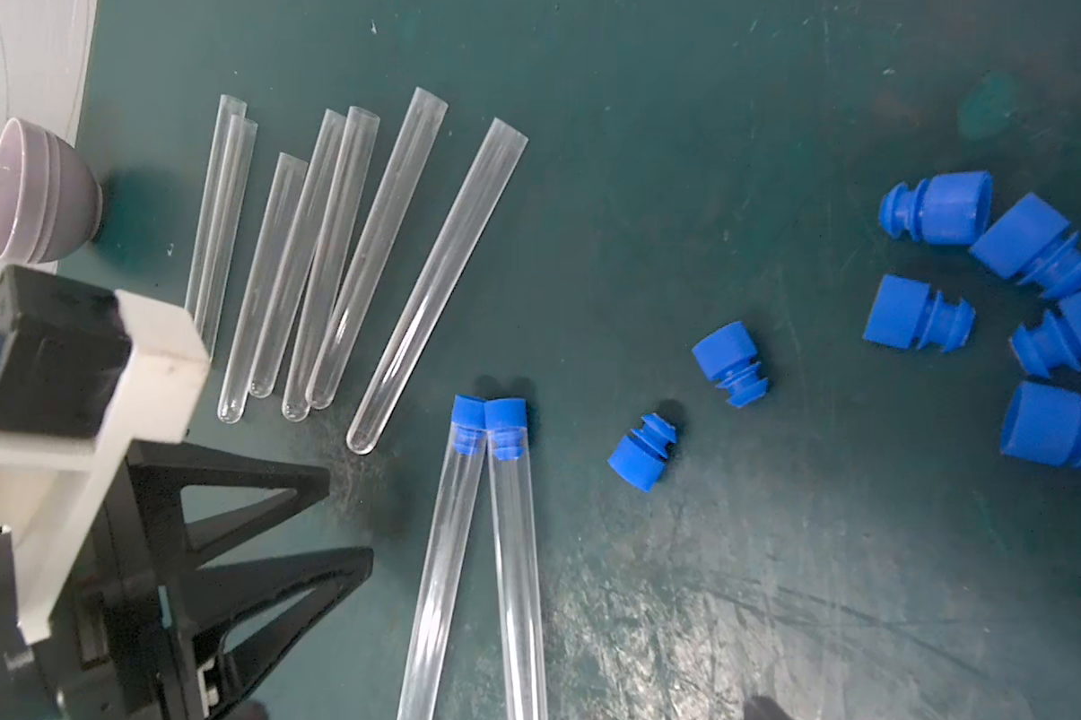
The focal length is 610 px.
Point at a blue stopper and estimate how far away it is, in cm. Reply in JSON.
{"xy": [727, 356], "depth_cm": 17.7}
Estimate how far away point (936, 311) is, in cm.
14.6
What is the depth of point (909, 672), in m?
0.154
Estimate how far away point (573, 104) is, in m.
0.232
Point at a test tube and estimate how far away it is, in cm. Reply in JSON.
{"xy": [501, 151], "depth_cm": 25.1}
